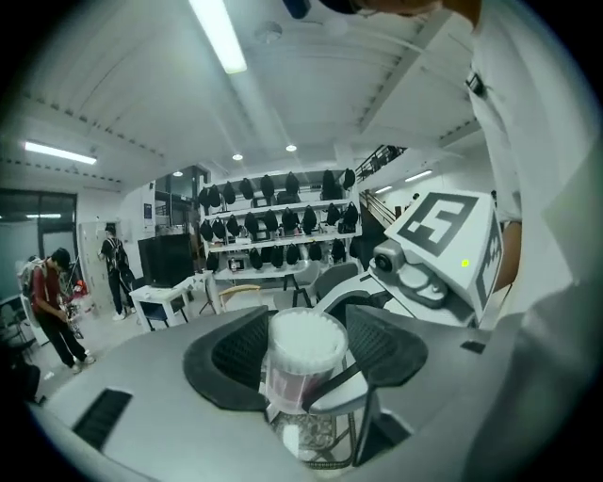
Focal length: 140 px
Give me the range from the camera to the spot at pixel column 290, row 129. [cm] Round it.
202 cm
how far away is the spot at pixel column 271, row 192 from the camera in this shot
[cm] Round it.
158 cm
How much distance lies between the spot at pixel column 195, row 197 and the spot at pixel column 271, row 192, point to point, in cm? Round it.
568 cm
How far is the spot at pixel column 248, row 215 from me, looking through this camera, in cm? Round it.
154 cm
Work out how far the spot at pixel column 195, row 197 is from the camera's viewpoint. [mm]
5097 mm
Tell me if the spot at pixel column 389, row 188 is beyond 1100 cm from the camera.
no
